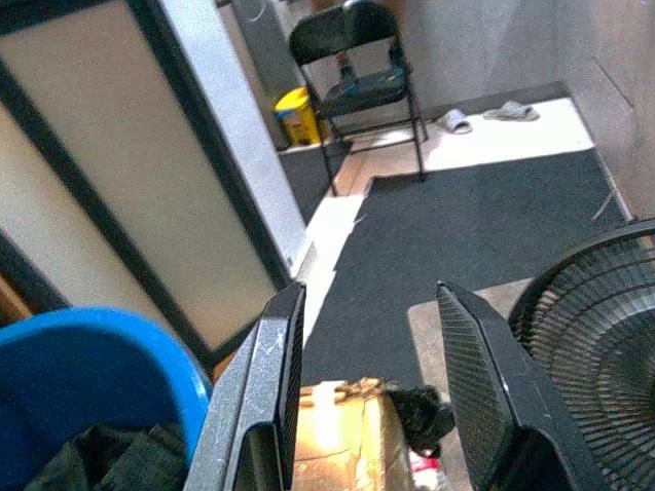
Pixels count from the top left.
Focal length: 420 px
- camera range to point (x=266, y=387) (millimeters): 72
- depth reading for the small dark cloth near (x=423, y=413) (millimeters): 465
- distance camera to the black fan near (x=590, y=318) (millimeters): 376
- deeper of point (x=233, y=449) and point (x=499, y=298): point (x=499, y=298)
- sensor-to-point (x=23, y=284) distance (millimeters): 675
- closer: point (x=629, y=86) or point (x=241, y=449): point (x=241, y=449)
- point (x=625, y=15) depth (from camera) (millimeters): 960
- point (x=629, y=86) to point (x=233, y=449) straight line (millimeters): 1234
